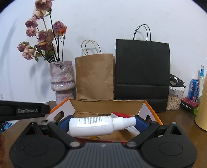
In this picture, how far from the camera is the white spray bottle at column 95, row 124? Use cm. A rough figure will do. 11cm.
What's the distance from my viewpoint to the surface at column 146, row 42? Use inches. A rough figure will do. 13in.
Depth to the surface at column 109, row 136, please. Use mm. 270mm.
